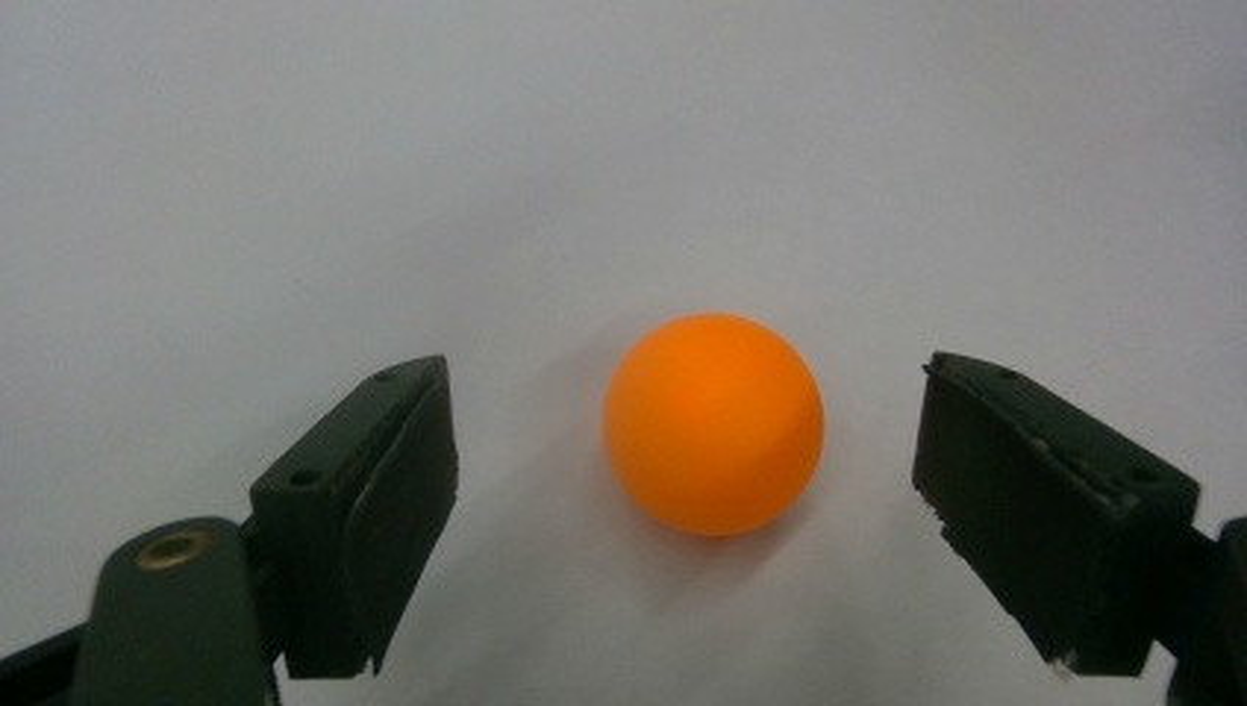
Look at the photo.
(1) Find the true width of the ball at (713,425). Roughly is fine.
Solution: about 4 cm
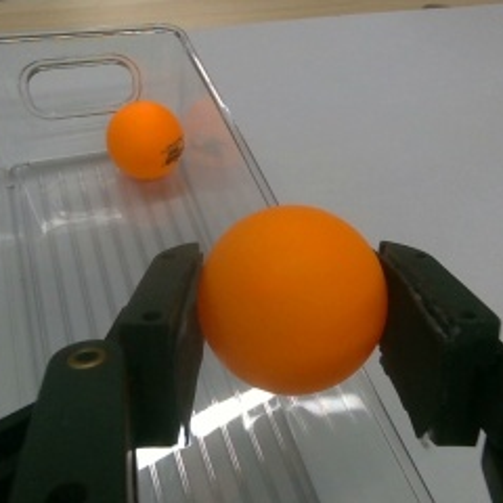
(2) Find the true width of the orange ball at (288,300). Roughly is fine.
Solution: about 3 cm
